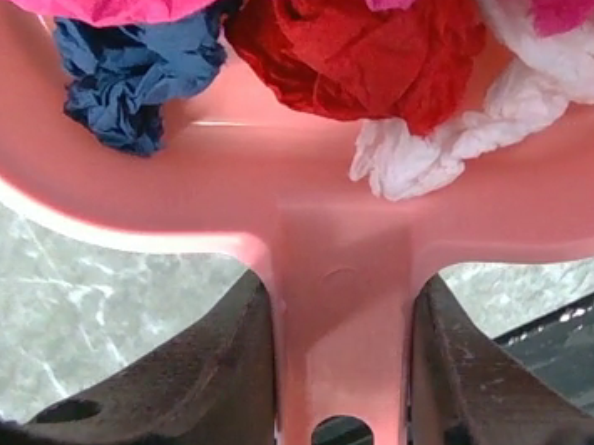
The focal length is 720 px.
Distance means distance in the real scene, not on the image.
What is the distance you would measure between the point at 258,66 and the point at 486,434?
7.1cm

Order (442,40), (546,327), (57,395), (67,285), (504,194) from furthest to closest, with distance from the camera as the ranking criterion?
(57,395) → (67,285) → (546,327) → (504,194) → (442,40)

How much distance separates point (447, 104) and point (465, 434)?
0.06 metres

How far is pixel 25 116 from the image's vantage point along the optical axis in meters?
0.13

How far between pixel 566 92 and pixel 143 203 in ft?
0.26

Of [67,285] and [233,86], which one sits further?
[67,285]

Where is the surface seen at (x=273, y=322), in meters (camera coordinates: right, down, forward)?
(-0.003, 0.017, 0.125)

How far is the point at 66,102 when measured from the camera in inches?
5.49

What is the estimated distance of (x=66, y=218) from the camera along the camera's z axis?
0.412 feet

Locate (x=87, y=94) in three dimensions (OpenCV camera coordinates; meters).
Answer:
(-0.037, -0.023, 0.136)

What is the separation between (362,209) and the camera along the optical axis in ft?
0.42

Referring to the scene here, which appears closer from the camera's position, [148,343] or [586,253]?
[586,253]

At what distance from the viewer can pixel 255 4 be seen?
0.11 metres

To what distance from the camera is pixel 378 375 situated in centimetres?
13.6

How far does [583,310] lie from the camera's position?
0.31 meters

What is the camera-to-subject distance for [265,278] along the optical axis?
0.13 m

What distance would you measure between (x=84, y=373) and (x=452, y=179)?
305 millimetres

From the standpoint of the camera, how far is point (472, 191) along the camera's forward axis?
0.429 feet

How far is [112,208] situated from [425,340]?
59mm

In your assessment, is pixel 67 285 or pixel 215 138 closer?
pixel 215 138

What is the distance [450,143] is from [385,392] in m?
0.05

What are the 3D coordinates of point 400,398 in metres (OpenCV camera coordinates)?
(0.020, 0.033, 0.137)

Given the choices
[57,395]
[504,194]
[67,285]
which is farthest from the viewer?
[57,395]
